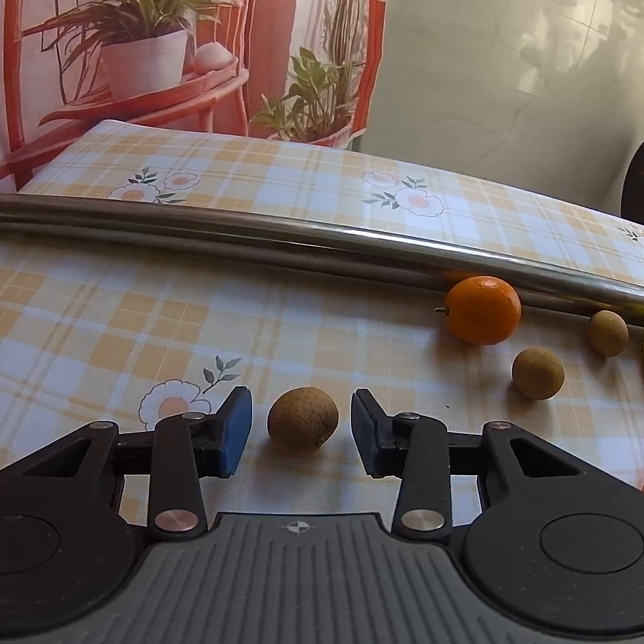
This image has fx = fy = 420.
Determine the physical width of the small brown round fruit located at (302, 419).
Around 0.028 m
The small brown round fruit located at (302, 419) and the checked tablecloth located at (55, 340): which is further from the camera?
The checked tablecloth
